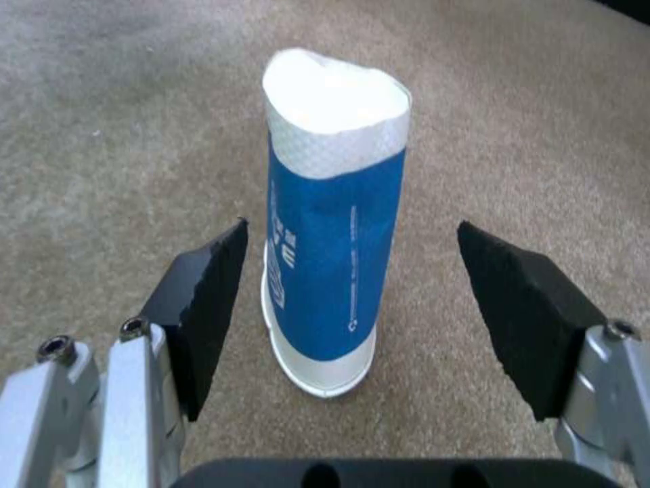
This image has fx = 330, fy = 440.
**What's the z-distance of the point at 401,297 from the camera in cm? Roughly is fine. Digits only.**
26

**If I'm looking through this camera, how far away is the cup near 332,224 in cm? Roughly is fine. Digits only.**
14

**Which of the point at 531,369 or the point at 630,160 is the shorter distance from the camera?**
point at 531,369

**The point at 604,118 and the point at 386,346: which one is nearer to the camera?**
point at 386,346

**what is distance of the point at 51,87 to the camera
I need it in cm. Roughly is fine. Digits only.**
32

**What distance separates the point at 160,210 from the camera in cm? Roughly is fine. Digits only.**
26

